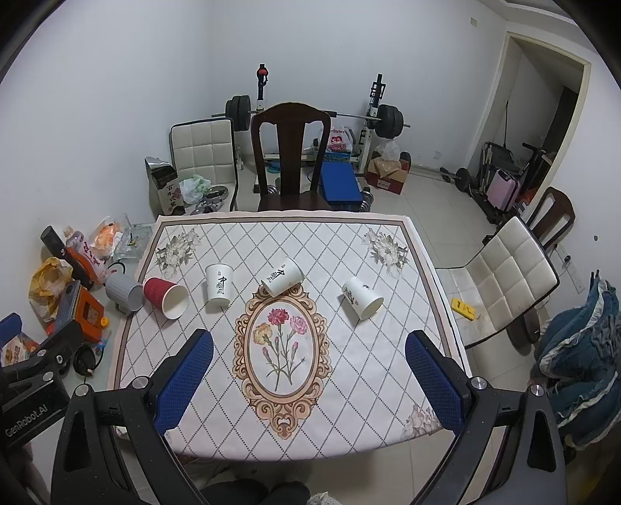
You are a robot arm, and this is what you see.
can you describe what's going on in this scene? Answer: a table with a patterned cloth stands in a white-walled room, with a few cups on it and a pair of dark robot grippers with blue pads reaching in from the near side. chairs are around the table, and assorted bags and bottles are piled up on the left. there's some workout gear at the back and an open doorway on the right.
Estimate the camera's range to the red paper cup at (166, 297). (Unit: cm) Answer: roughly 48.2 cm
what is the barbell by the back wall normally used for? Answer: lifting weights
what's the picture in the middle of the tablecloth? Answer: flowers in an ornate oval frame
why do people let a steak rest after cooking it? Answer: so it keeps its juices
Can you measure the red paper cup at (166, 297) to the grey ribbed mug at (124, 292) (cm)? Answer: roughly 13.6 cm
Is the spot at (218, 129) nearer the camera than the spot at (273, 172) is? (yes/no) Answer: yes
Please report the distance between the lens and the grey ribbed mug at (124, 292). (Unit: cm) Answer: roughly 46.8 cm
